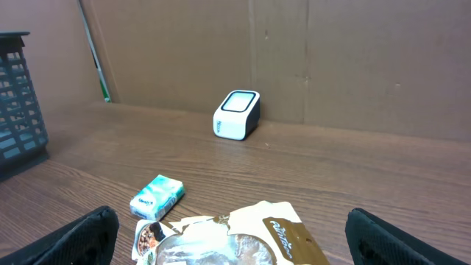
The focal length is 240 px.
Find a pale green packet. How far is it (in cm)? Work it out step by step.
Pixel: (156, 199)
Endpoints: (139, 216), (174, 180)
Apparent size = √((174 - 139)² + (216 - 180)²) = 50 px
Actual size ≈ 7.5 cm
Depth = focal length · actual size / apparent size = 240 · 7.5 / 50 = 36.0 cm
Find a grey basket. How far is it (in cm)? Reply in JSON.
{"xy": [23, 135], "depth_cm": 50.5}
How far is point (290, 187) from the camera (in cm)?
40.2
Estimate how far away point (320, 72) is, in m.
0.569
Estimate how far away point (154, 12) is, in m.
0.733
